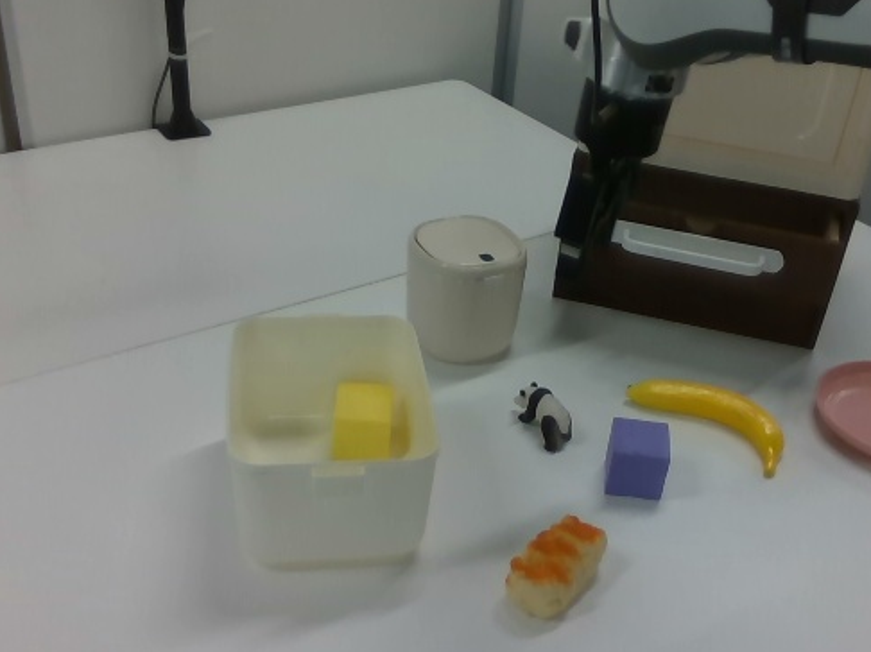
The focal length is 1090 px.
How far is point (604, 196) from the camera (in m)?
0.929
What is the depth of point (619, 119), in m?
0.886
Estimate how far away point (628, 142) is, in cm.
89.5
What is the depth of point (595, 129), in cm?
89.8
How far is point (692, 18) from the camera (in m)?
0.702
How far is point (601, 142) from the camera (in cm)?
89.9
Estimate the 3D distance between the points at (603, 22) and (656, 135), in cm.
10.5
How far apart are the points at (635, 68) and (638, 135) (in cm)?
5.9
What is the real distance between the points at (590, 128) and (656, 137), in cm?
5.6
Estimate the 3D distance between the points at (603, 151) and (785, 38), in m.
0.249
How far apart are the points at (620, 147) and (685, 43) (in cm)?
18.6
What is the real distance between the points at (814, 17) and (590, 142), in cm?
27.5
